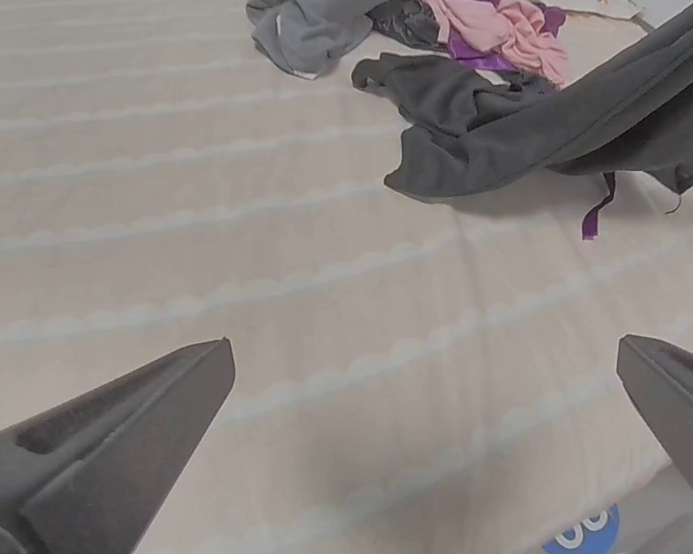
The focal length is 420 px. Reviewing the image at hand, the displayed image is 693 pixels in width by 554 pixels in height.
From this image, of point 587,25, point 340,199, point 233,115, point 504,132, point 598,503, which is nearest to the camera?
point 598,503

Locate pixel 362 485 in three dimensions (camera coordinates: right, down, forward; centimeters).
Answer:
(0.6, 12.1, 24.4)

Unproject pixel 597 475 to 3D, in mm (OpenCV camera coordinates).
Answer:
(156, 143, 249)

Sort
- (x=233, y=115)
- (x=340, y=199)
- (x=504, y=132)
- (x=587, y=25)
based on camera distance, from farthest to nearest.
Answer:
(x=587, y=25)
(x=233, y=115)
(x=340, y=199)
(x=504, y=132)

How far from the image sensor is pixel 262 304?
0.301 meters

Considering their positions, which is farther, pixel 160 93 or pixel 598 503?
pixel 160 93

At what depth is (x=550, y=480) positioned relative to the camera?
24.7 centimetres

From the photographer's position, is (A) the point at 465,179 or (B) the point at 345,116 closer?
(A) the point at 465,179

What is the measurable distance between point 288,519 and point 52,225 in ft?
0.886

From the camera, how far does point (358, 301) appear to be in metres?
0.309

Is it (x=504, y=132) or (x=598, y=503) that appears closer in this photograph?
(x=598, y=503)

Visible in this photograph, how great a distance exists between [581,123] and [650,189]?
0.235 metres

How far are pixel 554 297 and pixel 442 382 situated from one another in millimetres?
121

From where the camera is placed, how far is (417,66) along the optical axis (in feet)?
1.421

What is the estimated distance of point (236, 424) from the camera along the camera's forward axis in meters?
0.257

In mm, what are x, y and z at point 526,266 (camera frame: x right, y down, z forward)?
(148, -4, 335)

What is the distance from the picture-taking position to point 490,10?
0.488 m

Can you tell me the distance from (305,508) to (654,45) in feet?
1.144

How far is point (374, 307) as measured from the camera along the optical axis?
30.7 cm

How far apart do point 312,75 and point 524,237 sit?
0.995 ft

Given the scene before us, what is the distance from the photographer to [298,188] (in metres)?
0.362

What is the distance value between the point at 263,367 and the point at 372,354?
70 millimetres

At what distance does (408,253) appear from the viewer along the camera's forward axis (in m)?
0.334
